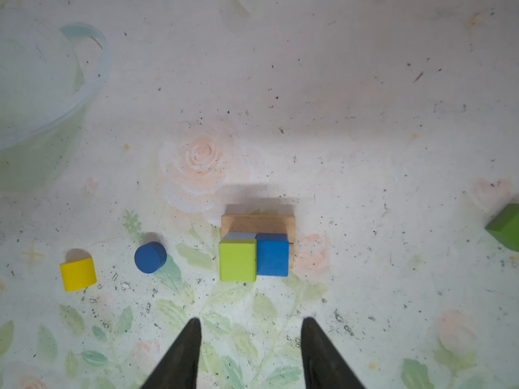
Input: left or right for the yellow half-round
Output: Left for the yellow half-round.
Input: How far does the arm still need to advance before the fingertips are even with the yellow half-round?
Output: I'd say 131 mm.
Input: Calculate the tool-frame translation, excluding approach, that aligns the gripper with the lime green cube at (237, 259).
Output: Shift 9 mm to the left and 30 mm down.
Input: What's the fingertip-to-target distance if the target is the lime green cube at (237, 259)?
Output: approx 86 mm
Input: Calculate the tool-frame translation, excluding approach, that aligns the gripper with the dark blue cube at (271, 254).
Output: To line the gripper up with the dark blue cube at (271, 254) in its own frame, it should move 20 mm to the right and 33 mm down.
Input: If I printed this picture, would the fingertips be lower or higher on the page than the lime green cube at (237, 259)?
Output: The fingertips are lower in the picture.
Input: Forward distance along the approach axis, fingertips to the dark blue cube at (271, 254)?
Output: Estimated 90 mm.
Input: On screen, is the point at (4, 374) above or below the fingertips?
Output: In the image, the point at (4, 374) is below the fingertips.
